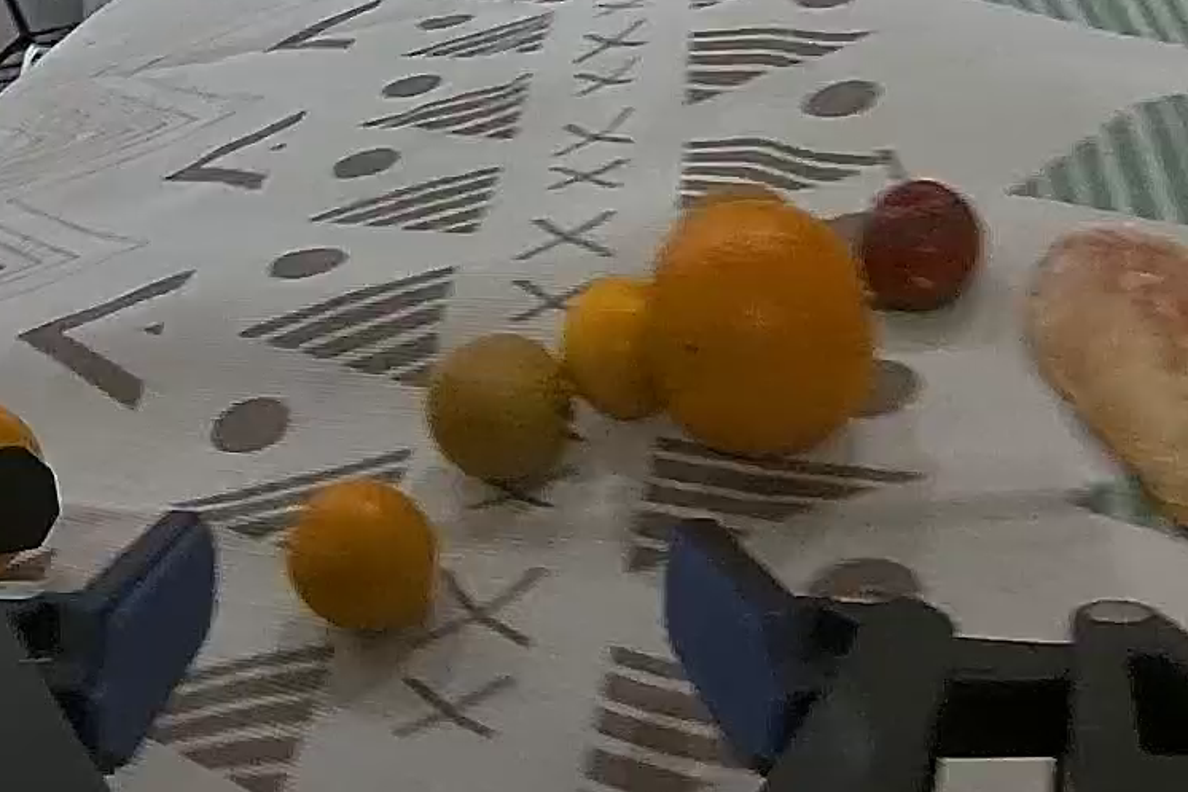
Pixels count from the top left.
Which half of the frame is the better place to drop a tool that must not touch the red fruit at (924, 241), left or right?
left
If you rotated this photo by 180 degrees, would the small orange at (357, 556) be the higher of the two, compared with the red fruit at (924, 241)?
yes
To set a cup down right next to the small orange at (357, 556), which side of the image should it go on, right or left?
left
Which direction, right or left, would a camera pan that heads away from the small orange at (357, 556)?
right
